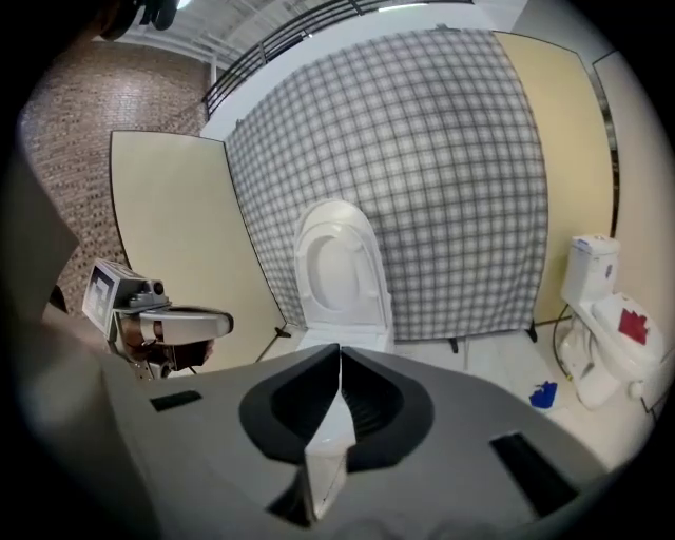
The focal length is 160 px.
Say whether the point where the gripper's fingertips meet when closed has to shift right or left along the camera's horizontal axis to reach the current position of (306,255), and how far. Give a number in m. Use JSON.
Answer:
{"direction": "left", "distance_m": 0.128}

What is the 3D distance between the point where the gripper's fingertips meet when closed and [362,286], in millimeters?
481

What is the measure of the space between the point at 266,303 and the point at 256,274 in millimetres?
266

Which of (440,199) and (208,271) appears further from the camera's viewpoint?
(208,271)

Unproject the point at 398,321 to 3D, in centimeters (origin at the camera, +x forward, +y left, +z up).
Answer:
(92.4, -36.3, -32.7)

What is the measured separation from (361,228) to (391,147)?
1.363ft

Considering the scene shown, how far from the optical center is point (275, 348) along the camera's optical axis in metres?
1.240

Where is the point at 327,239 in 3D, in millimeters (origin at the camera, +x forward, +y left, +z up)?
(650, 50, 118)

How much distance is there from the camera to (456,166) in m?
0.514

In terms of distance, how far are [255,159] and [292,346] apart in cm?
144.0

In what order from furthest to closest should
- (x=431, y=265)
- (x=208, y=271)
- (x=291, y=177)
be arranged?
(x=208, y=271) > (x=291, y=177) > (x=431, y=265)

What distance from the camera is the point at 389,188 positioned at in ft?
2.129

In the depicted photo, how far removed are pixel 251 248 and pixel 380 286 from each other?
3.778ft

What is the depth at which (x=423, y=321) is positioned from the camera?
34.15 inches

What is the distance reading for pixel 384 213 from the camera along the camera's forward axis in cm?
70.2

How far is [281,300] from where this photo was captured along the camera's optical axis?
1381 millimetres

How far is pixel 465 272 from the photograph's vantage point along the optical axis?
0.678m

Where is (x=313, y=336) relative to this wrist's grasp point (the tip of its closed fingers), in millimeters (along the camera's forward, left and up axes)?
(578, 110, -259)

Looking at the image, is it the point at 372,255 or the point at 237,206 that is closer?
the point at 372,255

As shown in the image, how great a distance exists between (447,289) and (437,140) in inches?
28.05

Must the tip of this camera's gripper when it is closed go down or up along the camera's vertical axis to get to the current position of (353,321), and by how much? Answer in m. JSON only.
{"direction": "down", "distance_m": 0.170}

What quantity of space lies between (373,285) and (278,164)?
2.831 feet

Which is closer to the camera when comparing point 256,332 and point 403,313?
point 403,313

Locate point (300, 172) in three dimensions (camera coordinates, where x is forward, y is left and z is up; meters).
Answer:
(0.769, 0.212, 0.518)

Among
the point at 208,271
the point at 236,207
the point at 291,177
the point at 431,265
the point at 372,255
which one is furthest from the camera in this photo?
the point at 236,207

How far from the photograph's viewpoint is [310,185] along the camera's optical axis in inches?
30.54

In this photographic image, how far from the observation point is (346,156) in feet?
2.133
